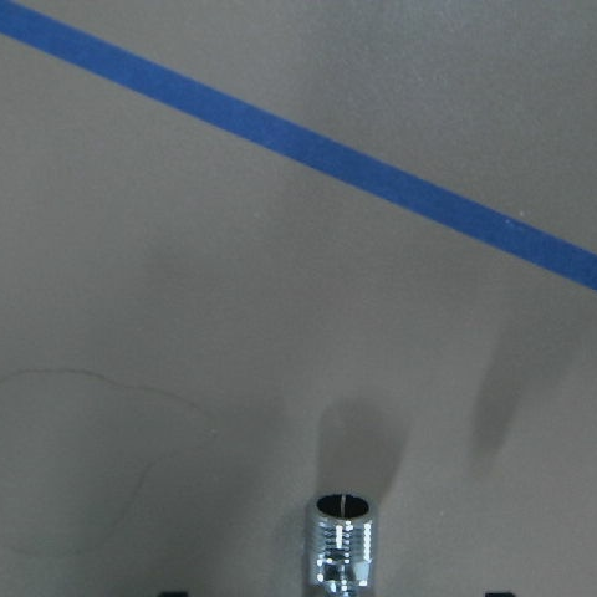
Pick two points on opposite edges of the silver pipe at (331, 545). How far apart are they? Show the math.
Real size: about 1.9 cm
Edge pixels: (305, 545), (374, 545)
Size in the image = 374 - 305 = 69 px
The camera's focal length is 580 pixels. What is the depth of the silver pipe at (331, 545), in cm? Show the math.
Distance = focal length * real size / size in the image = 580 * 1.9 / 69 = 16.0 cm
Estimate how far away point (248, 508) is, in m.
0.19
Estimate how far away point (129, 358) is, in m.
0.19
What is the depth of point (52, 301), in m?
0.19
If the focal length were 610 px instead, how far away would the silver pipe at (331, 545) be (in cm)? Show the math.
Distance = focal length * real size / size in the image = 610 * 1.9 / 69 = 16.8 cm
